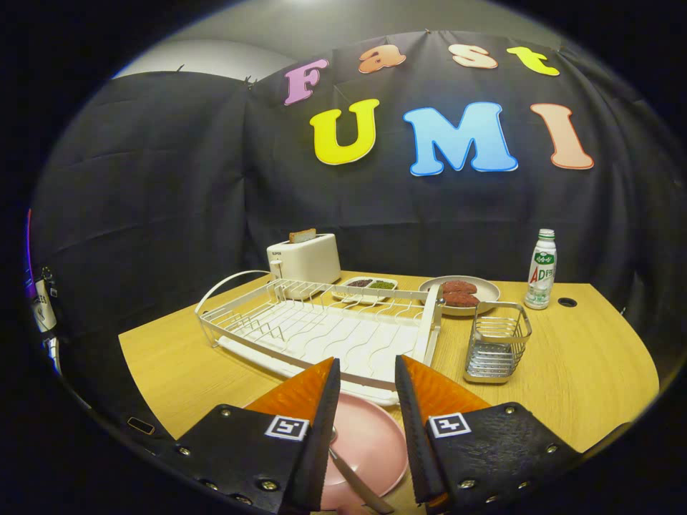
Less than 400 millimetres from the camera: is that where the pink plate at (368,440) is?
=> yes
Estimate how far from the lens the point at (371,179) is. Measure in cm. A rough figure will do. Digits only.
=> 76
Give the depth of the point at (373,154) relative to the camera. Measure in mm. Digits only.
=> 735
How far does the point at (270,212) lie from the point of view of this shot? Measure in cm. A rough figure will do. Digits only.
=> 101
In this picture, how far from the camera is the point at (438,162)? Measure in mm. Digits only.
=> 634
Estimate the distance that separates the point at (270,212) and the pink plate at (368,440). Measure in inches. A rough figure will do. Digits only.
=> 40
